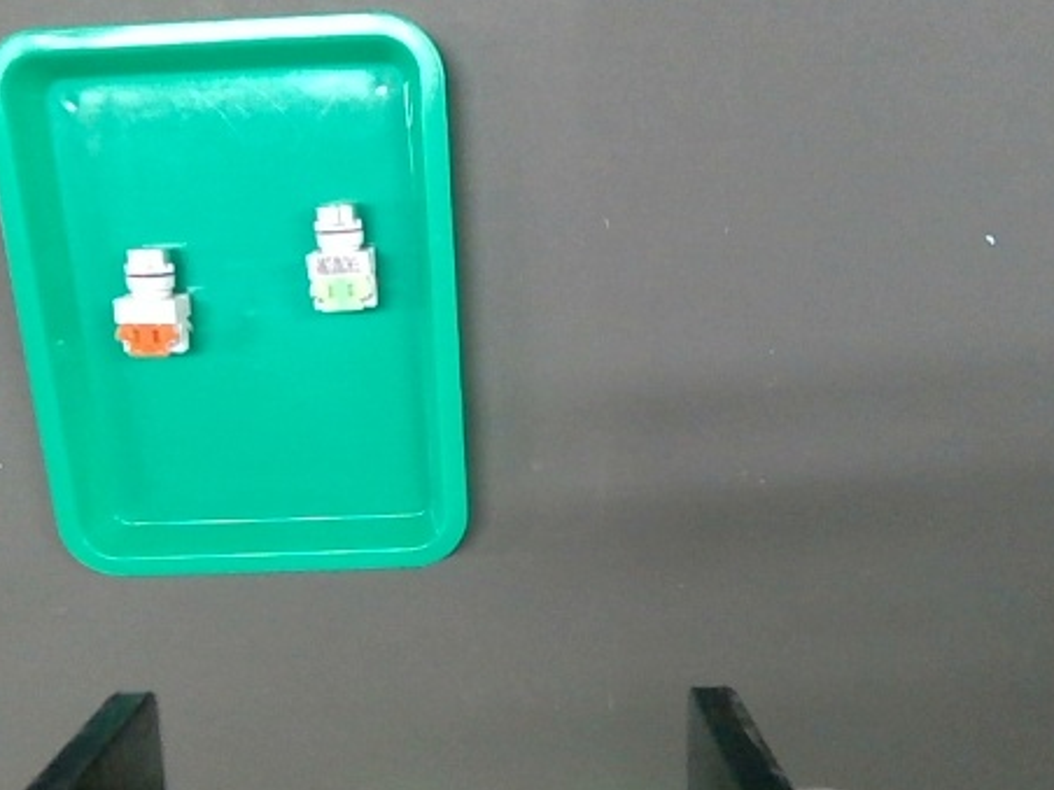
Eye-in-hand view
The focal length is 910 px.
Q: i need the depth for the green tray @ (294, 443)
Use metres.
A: about 0.588 m
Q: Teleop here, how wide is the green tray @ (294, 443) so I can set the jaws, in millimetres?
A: about 265 mm
